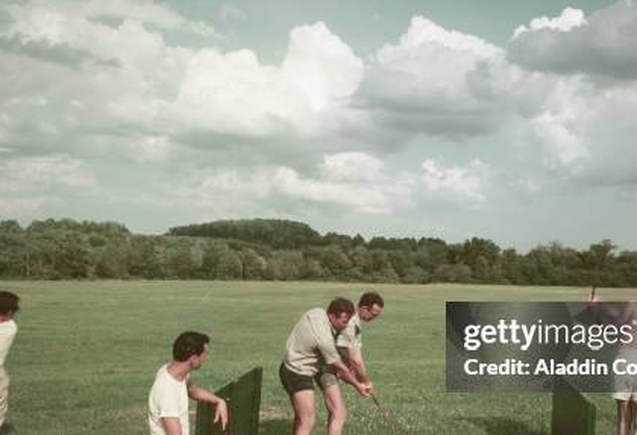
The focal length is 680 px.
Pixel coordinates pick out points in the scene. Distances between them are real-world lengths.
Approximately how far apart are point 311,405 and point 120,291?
65754 millimetres

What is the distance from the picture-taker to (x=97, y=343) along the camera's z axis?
31008mm

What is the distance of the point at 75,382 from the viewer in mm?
17595

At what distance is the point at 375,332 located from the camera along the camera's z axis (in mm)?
37972

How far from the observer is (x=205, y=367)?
20912mm

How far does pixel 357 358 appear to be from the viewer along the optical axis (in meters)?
9.48

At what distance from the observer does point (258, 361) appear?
81.5 ft

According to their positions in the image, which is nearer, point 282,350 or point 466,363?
point 466,363

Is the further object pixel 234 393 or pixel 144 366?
pixel 144 366

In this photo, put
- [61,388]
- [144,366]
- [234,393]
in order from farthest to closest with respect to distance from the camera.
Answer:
[144,366] → [61,388] → [234,393]

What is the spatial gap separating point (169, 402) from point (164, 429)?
30 centimetres

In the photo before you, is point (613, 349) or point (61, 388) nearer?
point (613, 349)

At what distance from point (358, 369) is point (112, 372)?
12972 mm

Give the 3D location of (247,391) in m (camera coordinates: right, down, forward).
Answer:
(-1.00, 2.49, 9.67)

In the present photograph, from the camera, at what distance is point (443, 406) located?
45.0 feet

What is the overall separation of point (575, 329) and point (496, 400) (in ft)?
27.2

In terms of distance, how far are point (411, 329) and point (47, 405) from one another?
90.5 ft

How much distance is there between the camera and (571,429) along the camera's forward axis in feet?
29.1

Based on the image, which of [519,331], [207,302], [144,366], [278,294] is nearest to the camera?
[144,366]

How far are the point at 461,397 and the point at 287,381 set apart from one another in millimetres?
6963

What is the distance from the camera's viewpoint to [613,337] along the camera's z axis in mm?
9400

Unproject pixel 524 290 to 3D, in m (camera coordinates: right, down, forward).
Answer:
(23.92, 8.50, 77.41)

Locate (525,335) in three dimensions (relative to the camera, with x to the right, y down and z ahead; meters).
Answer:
(11.10, 6.36, 35.58)
